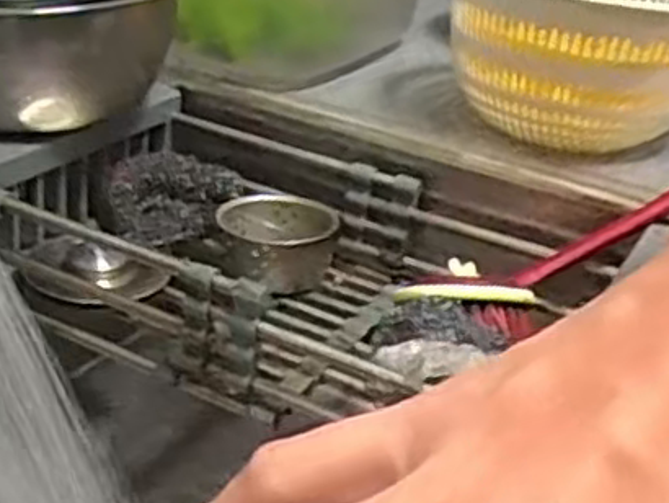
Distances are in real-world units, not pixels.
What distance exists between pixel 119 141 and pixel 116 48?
67 mm

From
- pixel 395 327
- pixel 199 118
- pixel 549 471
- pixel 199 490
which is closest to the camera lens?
pixel 549 471

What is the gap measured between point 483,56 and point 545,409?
1.609ft

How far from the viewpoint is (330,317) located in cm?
60.2

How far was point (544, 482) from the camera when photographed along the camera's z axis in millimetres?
171

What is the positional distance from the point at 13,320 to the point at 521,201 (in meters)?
0.355

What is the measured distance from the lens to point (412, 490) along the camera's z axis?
0.604 feet

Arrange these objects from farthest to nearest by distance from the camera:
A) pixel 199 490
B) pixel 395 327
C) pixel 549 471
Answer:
pixel 199 490
pixel 395 327
pixel 549 471

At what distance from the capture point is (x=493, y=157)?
0.645 meters

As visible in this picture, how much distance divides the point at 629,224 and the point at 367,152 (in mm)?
165

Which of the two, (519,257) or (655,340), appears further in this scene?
(519,257)

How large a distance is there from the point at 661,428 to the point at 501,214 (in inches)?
18.31

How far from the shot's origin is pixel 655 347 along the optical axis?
0.184 meters

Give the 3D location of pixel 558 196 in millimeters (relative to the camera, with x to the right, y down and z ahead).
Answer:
(131, -32, 621)

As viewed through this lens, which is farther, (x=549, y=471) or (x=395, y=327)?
(x=395, y=327)

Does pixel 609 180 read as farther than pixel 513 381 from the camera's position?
Yes

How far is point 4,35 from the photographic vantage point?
0.535 m

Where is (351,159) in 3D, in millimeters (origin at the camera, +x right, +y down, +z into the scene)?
(10, -58, 651)

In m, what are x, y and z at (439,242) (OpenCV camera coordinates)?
(0.064, -0.005, 0.635)

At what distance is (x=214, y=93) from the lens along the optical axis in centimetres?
70.2

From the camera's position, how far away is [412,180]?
2.086 feet

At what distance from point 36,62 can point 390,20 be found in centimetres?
34.5

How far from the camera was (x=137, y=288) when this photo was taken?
579 mm
